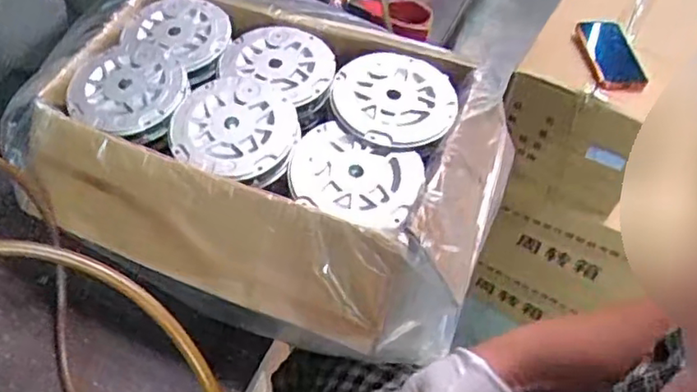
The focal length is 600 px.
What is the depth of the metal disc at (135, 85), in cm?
70.1
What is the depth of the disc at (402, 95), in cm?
68.4
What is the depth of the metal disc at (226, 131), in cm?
66.1
